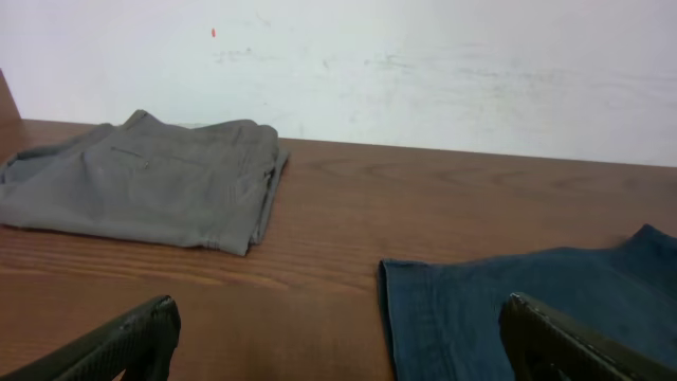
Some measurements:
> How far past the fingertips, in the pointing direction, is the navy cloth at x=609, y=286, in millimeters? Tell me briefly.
199 millimeters more.
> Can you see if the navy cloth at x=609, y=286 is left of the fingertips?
No.
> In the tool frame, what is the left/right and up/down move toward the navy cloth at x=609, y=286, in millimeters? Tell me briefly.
Move 275 millimeters to the right and 167 millimeters down.
